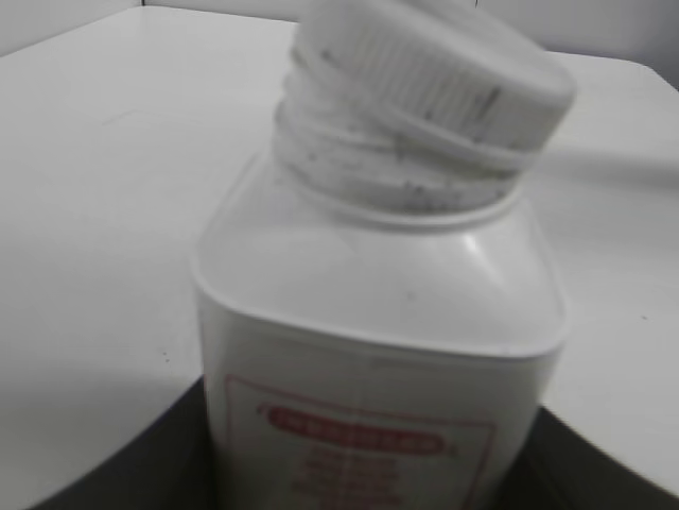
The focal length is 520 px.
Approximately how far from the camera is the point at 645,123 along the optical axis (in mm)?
440

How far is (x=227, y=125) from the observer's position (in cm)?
37.0

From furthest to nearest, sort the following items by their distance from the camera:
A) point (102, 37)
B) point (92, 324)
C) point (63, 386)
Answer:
point (102, 37), point (92, 324), point (63, 386)

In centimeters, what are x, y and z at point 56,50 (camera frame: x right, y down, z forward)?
(-26.0, -17.2, 48.4)

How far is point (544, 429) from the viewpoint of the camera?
0.085m

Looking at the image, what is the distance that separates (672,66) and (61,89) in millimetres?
674

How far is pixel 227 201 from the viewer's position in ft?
0.913

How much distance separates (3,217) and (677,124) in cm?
49.5

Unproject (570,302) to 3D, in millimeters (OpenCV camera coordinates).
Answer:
(103, 29, 235)

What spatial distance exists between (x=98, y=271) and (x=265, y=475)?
0.170m

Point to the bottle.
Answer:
[382,360]

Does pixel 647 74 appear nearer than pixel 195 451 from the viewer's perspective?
No

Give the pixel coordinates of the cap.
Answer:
(435, 73)

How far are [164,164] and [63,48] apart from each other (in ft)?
0.884

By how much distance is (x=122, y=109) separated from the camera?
0.379 m

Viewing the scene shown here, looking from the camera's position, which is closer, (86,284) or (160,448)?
(160,448)

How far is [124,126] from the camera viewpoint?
355 millimetres

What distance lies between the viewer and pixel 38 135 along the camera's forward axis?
0.334m

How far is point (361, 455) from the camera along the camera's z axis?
80mm
